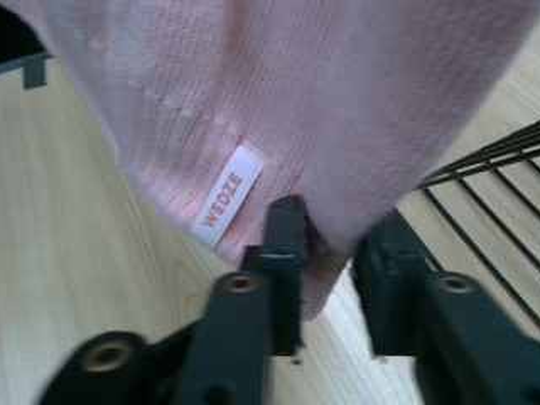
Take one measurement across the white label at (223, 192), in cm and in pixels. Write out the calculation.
Real size ~ 1.2 cm
Opposite edges: (212, 186), (241, 203)
Size in pixels = sqrt((241 - 212)**2 + (203 - 186)**2) = 34 px
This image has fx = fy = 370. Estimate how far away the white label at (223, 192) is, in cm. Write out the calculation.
Distance from the camera = focal length * real size / size in pixels = 370 * 1.2 / 34 = 13.1 cm
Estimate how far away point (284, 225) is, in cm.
8.8
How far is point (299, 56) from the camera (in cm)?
9.5
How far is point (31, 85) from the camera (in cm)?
36.3
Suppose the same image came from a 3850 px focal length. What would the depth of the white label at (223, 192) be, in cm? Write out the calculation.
Distance from the camera = focal length * real size / size in pixels = 3850 * 1.2 / 34 = 135.9 cm
